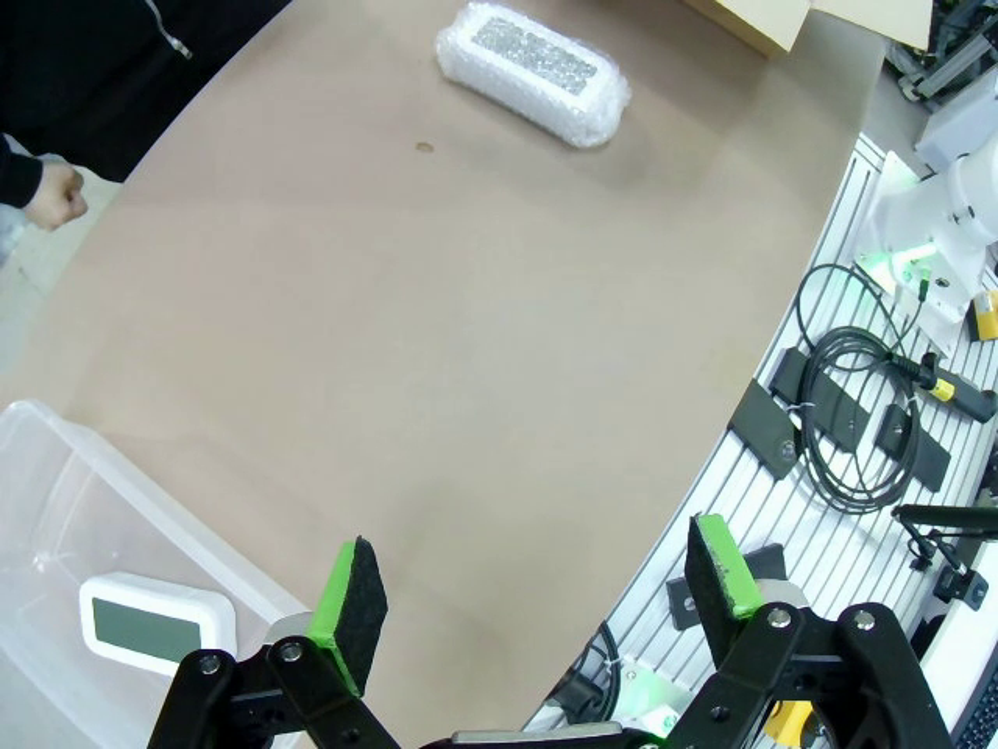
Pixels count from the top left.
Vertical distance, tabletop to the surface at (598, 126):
3.6 cm
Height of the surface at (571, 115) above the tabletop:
4.6 cm
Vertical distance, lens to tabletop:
45.0 cm
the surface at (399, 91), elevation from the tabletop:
0.0 cm
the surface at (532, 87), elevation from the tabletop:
4.9 cm
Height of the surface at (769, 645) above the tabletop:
36.5 cm
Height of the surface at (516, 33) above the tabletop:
5.1 cm
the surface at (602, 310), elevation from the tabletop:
0.0 cm
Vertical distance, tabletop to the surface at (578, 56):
5.1 cm
